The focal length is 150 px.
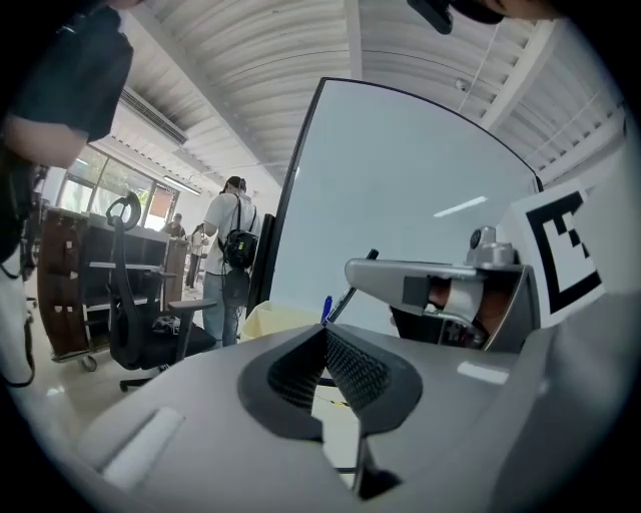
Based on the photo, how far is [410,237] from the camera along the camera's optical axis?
281mm

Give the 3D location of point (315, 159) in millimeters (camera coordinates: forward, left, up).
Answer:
(310, 12, 217)

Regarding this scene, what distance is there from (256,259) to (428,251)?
0.345 meters

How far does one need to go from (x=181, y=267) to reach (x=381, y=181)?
1793 mm

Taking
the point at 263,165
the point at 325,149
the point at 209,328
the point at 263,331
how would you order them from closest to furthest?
the point at 263,331 < the point at 325,149 < the point at 209,328 < the point at 263,165

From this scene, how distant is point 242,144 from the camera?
1.954m

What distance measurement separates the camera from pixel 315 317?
26.0cm

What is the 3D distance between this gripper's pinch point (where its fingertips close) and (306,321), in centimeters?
15.1

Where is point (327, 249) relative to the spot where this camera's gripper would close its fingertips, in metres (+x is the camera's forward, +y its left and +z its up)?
(0.176, -0.003, 0.063)

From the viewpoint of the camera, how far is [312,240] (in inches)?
11.39

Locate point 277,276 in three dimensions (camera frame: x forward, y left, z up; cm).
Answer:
(28.4, 8.3, -4.1)

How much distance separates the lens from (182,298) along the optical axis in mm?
2129

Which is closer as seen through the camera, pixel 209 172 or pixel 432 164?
pixel 432 164

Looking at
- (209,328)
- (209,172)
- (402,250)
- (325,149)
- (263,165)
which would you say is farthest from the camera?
(209,172)

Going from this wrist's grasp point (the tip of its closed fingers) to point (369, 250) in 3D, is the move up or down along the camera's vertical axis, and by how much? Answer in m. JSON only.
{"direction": "up", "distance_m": 0.061}

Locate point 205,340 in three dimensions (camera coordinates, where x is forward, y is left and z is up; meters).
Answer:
(0.675, 0.661, -0.489)

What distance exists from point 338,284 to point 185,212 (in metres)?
5.012

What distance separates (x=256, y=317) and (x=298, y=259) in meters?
0.128

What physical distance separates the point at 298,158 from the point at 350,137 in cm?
14.0

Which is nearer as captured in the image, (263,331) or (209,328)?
(263,331)

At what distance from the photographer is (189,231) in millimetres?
3381

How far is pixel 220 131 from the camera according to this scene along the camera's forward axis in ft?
5.916

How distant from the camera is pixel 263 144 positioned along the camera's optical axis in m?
2.192

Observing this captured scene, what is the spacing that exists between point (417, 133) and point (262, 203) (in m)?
3.828

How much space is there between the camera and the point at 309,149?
0.314m

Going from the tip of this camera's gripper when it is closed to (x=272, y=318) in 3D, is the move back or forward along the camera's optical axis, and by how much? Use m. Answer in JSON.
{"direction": "forward", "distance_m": 0.119}

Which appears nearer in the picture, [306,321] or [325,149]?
[306,321]
